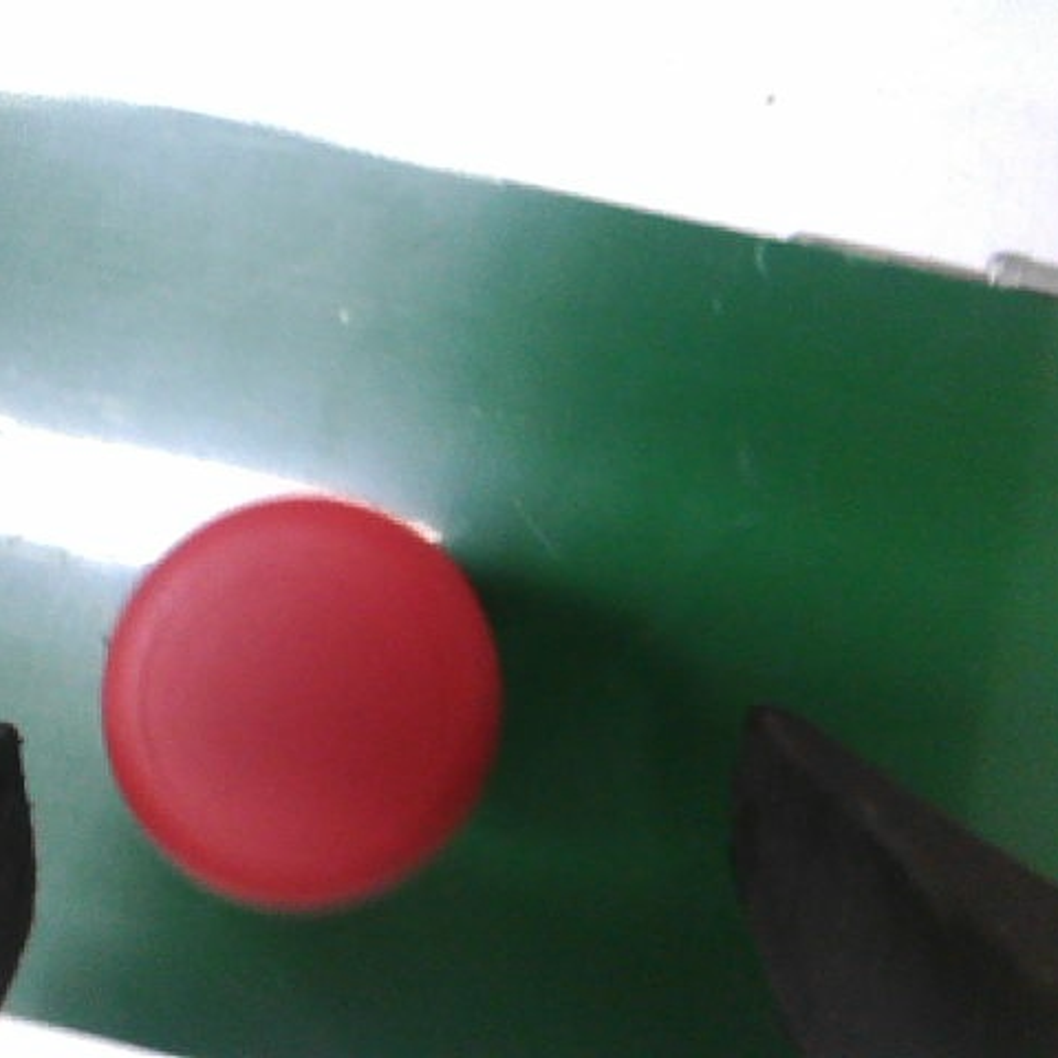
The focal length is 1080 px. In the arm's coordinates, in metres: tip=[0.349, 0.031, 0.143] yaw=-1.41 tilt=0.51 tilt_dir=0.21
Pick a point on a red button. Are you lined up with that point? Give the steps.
Red button: pixel (303, 682)
Where the gripper would land: (404, 801)
Gap right in the picture ≈ -0.010 m
Gap up in the picture ≈ 0.013 m
Picture right, in the arm's axes = (cos(yaw), sin(yaw)) = (cos(-1.41), sin(-1.41)) = (0.160, -0.987)
Picture up, in the arm's axes = (-sin(yaw), cos(yaw)) = (0.987, 0.160)
Move = gap right · picture right + gap up · picture up = -0.010 · (0.160, -0.987) + 0.013 · (0.987, 0.160) = (0.011, 0.012) m
New position = tip + move = (0.349, 0.031) + (0.011, 0.012) = (0.360, 0.043) m
Distance to move = √(0.011² + 0.012²) = 0.016 m
Lined up (within 0.02 m)? 0.016 < 0.02, so yes
